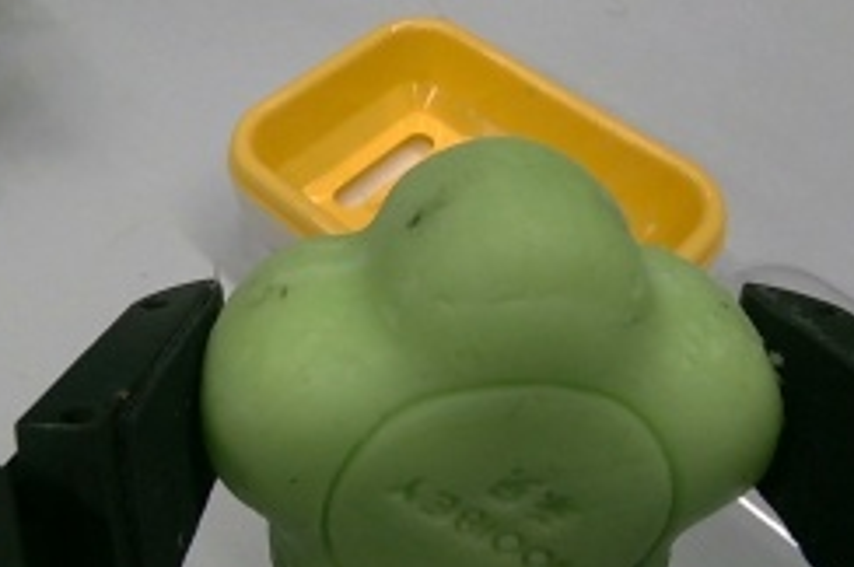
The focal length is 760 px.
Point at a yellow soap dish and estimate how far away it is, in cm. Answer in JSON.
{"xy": [421, 89], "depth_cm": 26.2}
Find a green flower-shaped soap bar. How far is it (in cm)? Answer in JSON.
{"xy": [491, 390], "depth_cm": 7.0}
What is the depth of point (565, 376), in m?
0.07
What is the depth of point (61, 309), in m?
0.23
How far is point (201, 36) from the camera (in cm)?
30.1
